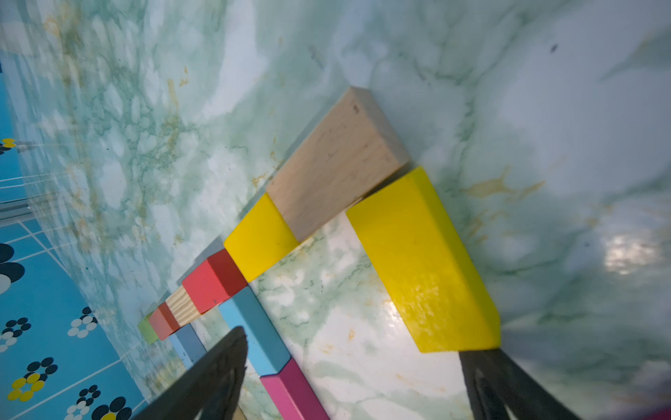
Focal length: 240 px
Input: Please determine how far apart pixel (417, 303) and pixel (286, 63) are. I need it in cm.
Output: ~10 cm
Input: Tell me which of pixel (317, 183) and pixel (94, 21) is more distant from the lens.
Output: pixel (94, 21)
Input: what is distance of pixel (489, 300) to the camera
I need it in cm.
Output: ~8 cm
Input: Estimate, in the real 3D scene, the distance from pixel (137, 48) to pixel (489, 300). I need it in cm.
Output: ~23 cm
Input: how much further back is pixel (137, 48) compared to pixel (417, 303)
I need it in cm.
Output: ~6 cm
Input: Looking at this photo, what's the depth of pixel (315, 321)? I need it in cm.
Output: ~14 cm
